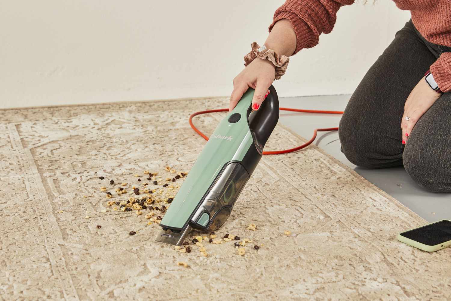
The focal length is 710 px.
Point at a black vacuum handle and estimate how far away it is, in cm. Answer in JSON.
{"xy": [264, 119], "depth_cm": 152.3}
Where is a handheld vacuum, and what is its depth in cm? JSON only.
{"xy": [221, 169], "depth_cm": 145.8}
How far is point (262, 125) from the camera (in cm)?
151.9
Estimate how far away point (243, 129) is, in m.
1.484
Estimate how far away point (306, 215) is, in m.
1.610
